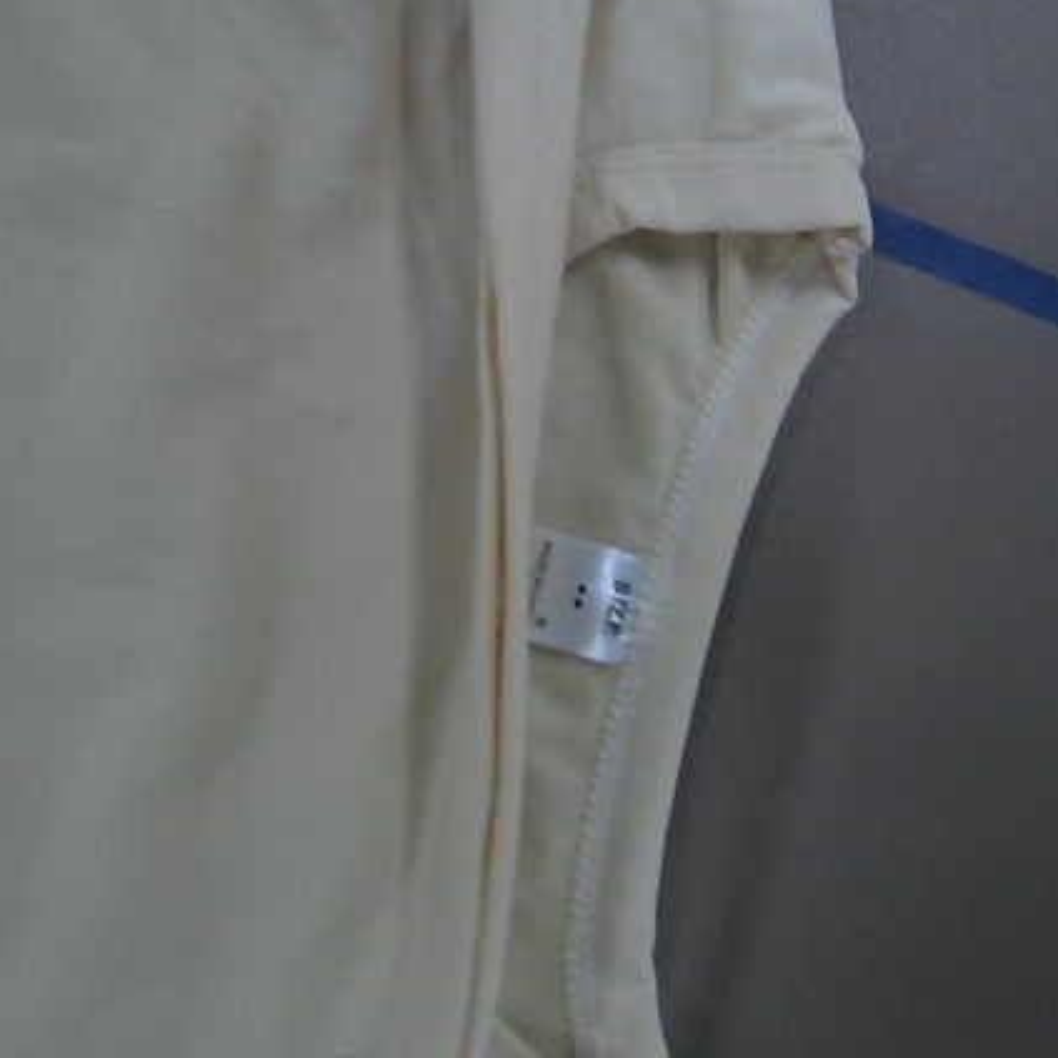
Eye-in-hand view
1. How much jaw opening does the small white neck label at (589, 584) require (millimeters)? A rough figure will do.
19 mm.
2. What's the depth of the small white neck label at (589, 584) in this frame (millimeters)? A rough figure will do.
214 mm.
